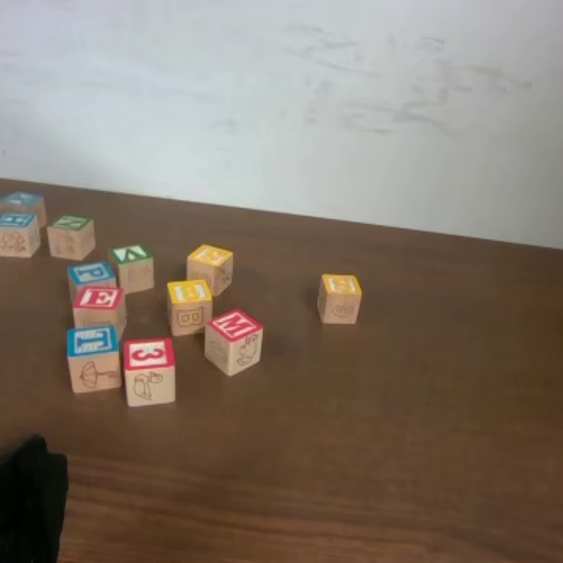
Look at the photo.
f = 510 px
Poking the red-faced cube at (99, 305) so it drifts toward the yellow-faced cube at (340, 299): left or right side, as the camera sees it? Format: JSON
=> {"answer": "left"}
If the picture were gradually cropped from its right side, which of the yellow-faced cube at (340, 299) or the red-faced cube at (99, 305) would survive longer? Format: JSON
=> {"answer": "the red-faced cube"}
